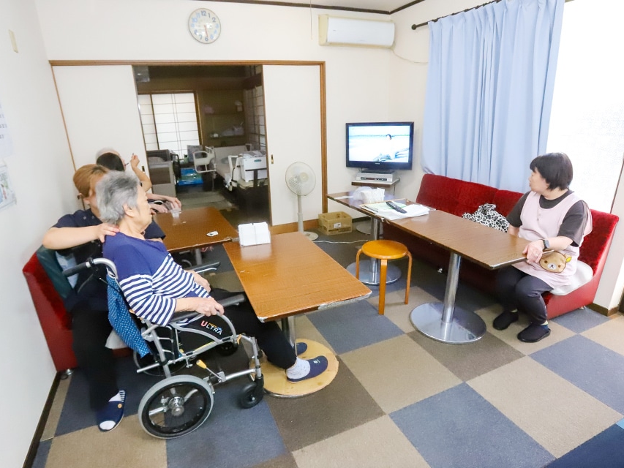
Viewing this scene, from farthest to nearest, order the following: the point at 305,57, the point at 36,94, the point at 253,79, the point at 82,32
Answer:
the point at 253,79 > the point at 305,57 > the point at 82,32 > the point at 36,94

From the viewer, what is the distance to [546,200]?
228 cm

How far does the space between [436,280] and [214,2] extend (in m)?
3.44

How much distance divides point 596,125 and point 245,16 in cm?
332

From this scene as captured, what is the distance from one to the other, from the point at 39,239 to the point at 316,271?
1.74 metres

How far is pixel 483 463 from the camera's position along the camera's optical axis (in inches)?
61.2

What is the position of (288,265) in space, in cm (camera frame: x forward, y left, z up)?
(186, 12, -16)

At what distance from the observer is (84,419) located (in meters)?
1.87

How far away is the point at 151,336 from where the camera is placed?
1567 millimetres

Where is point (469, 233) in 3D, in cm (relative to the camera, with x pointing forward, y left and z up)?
(226, -100, 0)

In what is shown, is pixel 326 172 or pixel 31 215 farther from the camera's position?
pixel 326 172

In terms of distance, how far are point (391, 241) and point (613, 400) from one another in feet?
5.47

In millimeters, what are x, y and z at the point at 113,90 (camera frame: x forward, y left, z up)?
(3542, 1918, 1393)

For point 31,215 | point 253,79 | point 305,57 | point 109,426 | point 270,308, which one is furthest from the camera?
point 253,79

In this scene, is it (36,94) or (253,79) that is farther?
(253,79)

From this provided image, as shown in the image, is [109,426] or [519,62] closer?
[109,426]

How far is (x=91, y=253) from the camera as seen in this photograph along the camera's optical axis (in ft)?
6.58

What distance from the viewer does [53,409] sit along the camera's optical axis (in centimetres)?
193

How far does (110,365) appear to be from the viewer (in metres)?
1.89

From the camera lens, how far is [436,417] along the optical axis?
1.79m

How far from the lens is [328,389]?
1989 millimetres

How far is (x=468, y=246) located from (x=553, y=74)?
164 cm

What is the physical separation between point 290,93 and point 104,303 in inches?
122
